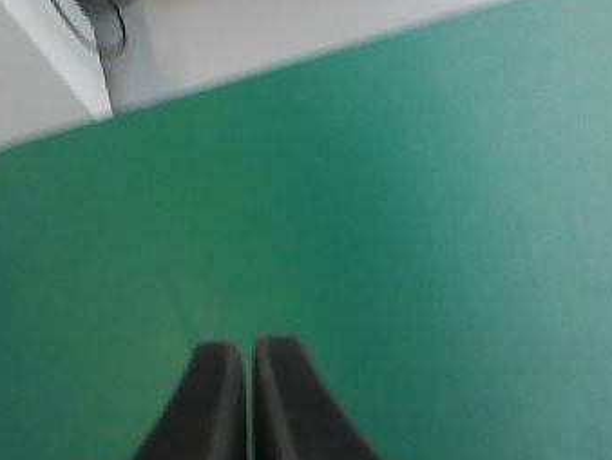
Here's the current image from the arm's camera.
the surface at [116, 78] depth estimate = 1462 millimeters
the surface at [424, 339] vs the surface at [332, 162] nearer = The surface at [424, 339]
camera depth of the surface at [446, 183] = 474 millimeters
